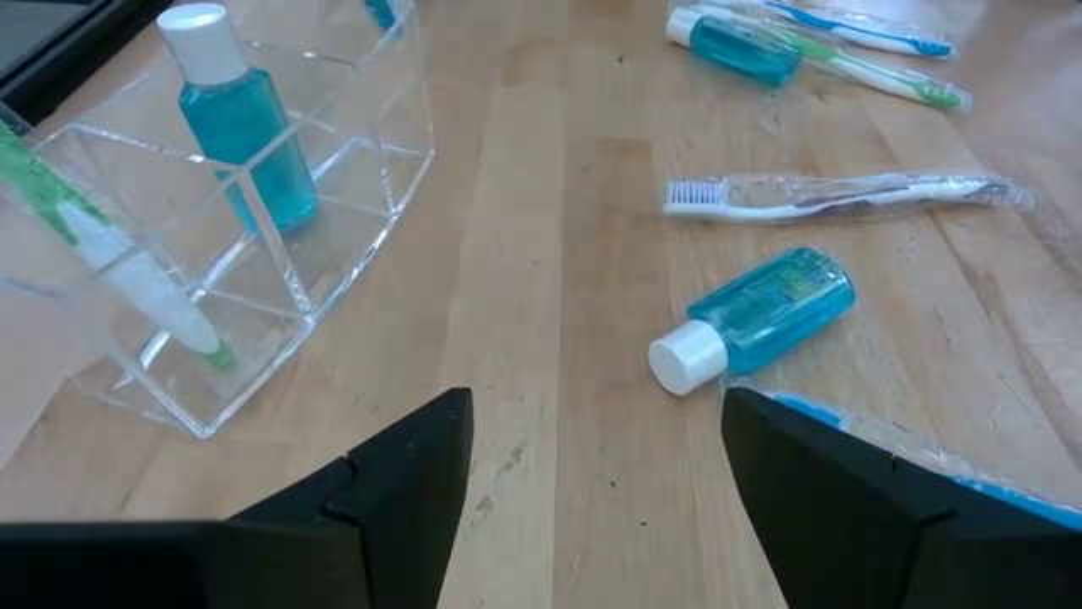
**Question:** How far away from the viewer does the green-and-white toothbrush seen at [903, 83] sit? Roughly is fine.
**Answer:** 34cm

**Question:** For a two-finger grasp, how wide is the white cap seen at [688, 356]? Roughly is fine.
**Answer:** 3cm

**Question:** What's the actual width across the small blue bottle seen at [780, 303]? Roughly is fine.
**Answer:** 3cm

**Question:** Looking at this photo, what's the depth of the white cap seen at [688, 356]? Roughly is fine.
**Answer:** 20cm

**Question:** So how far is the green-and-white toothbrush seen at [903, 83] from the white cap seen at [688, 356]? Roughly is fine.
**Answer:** 28cm

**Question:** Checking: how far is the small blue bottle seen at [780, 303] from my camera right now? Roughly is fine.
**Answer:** 21cm

